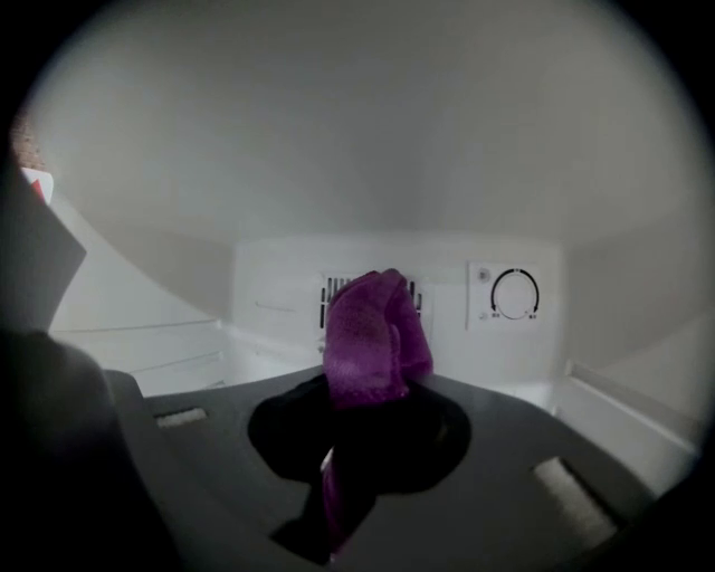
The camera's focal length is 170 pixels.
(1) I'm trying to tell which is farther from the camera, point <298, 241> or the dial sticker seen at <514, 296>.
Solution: point <298, 241>
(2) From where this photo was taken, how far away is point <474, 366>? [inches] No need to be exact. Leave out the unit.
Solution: 4
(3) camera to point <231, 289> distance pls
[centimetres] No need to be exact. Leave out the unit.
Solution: 16
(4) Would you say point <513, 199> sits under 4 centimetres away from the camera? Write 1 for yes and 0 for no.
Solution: 0
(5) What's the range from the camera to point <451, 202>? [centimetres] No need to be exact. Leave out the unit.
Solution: 8
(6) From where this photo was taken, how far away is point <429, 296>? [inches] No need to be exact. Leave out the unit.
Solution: 5
